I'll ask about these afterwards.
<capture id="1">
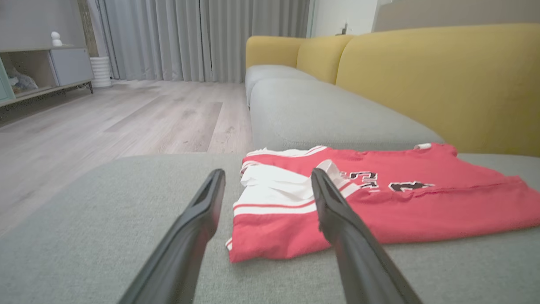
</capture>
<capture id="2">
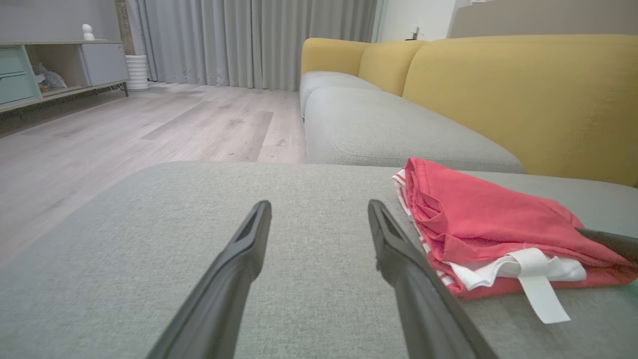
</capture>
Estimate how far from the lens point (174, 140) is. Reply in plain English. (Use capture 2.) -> The camera is separated from point (174, 140) by 143 centimeters.
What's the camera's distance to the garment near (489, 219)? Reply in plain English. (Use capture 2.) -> Seen from the camera, the garment near (489, 219) lies at a depth of 23 centimeters.
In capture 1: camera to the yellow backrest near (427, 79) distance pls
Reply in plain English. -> The yellow backrest near (427, 79) sits 79 centimeters from the camera.
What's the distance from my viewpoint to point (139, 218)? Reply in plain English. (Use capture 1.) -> The distance between the lens and point (139, 218) is 24 centimeters.
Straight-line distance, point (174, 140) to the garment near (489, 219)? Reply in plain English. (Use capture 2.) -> As the crow flies, point (174, 140) to the garment near (489, 219) is 160 centimeters.
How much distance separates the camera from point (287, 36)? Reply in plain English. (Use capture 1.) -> The picture puts point (287, 36) at a depth of 333 centimeters.
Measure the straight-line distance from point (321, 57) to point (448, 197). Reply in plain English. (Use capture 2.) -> In the real scene, point (321, 57) and point (448, 197) are separated by 267 centimeters, point to point.
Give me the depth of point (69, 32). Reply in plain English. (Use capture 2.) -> Along the camera's viewing axis, point (69, 32) is 192 centimeters out.
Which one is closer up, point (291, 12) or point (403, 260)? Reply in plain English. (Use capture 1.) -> Comparing how far point (291, 12) and point (403, 260) are from the camera, the nearer is point (403, 260).
